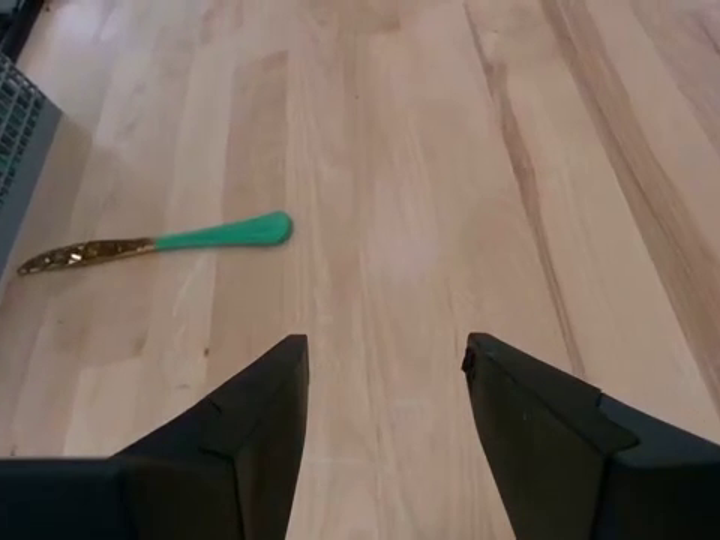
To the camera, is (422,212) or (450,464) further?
(422,212)

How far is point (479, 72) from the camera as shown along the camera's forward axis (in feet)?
1.048

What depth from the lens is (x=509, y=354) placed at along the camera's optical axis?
0.302 feet

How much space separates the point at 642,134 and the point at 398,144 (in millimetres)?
135

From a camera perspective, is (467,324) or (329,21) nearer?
(467,324)

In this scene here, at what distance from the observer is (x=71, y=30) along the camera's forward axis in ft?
1.795

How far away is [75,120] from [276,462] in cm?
48.1

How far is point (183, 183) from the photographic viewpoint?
357 millimetres

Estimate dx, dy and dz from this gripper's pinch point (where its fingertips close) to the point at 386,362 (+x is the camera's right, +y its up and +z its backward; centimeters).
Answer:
(0.6, -2.5, -13.3)

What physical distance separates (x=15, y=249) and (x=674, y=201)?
0.452 metres

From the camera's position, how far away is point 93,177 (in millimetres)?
394

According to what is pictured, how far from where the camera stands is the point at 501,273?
24.7 cm

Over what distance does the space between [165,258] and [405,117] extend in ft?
0.608

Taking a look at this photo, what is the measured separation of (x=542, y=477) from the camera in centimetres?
7.6

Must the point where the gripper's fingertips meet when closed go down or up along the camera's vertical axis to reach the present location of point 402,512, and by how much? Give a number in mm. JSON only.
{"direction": "down", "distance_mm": 84}

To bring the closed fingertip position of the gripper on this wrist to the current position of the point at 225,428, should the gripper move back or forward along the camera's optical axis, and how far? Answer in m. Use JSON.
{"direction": "back", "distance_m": 0.046}

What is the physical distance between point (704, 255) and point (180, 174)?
1.079 feet

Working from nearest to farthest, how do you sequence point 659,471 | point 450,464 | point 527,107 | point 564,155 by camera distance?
point 659,471 → point 450,464 → point 564,155 → point 527,107

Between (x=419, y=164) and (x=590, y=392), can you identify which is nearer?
(x=590, y=392)

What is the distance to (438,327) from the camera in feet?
0.797

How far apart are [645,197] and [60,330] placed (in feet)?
1.190

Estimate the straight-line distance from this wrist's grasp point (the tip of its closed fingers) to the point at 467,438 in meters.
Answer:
0.125

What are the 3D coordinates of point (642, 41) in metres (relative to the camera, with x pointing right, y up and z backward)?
(0.167, 0.135, -0.292)

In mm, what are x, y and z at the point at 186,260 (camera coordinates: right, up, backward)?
(-115, 6, -318)

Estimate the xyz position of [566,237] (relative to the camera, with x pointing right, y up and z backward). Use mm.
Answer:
(103, 16, -246)

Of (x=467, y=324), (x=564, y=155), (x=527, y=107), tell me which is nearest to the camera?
(x=467, y=324)

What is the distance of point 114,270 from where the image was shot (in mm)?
335
